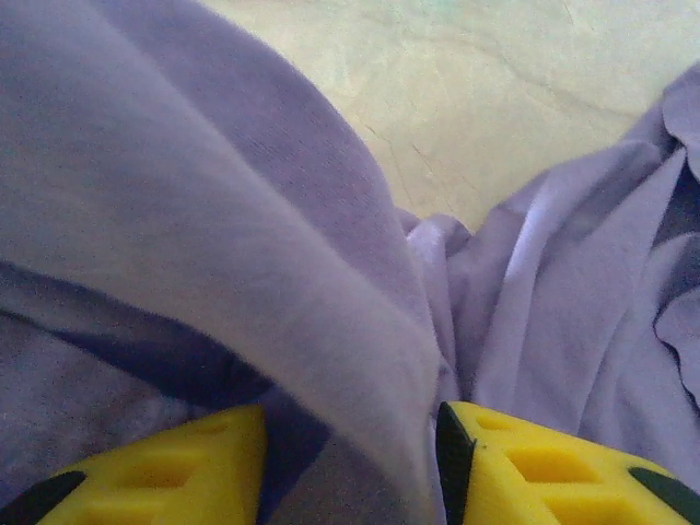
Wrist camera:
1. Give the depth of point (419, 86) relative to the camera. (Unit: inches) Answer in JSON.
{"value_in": 13.9}
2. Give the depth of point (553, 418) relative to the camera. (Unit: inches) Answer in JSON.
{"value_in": 8.1}
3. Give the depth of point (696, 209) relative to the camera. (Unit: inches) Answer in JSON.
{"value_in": 9.4}
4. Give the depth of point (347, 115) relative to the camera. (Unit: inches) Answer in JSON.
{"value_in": 14.0}
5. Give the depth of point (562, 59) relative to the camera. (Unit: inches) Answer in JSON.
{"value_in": 13.2}
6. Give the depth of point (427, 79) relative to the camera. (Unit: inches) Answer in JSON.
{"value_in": 14.0}
